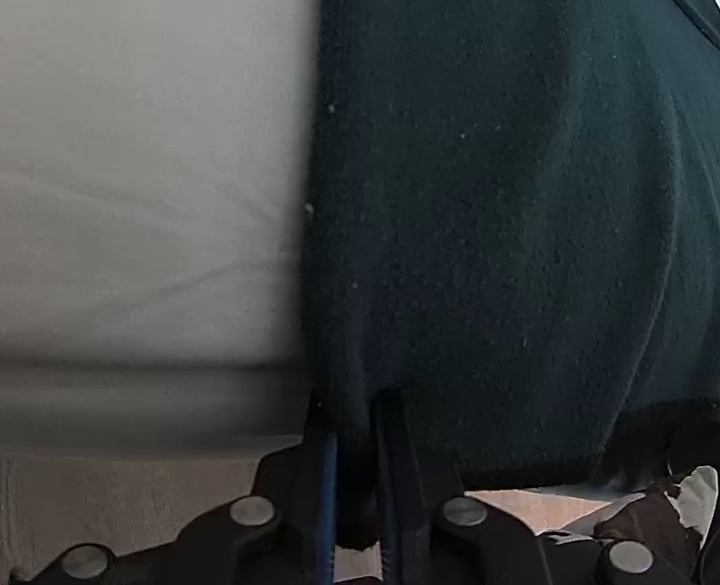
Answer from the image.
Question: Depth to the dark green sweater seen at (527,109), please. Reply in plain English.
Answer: About 139 mm from the camera.

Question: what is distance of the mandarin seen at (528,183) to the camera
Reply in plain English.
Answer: I'd need a view that shows the mandarin, and this one doesn't.

